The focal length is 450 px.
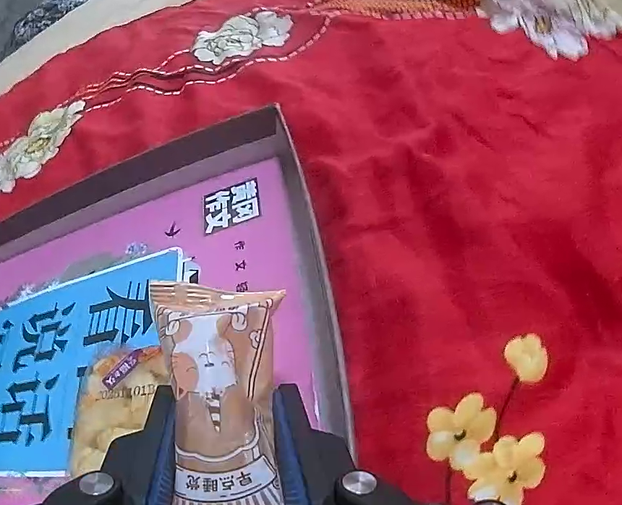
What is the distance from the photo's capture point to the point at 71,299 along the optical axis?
21.3 cm

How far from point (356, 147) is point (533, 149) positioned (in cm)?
9.2

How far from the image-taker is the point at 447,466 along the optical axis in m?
0.120

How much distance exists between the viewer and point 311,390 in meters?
0.146

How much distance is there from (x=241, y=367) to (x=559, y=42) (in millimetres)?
311

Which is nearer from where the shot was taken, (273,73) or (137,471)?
(137,471)

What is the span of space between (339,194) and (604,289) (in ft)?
0.411

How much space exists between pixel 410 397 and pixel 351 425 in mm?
39

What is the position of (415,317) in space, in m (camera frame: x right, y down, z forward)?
(0.038, 0.023, 0.157)

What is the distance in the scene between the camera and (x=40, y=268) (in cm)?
24.3

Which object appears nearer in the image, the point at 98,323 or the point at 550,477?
the point at 550,477

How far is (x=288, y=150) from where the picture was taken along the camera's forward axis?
217mm

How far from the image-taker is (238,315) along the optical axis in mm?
115

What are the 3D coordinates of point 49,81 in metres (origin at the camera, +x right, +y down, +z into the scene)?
(-0.322, -0.229, 0.467)

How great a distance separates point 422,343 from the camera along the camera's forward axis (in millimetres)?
150

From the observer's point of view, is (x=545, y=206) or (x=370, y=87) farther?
(x=370, y=87)

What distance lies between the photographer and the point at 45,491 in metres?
0.139
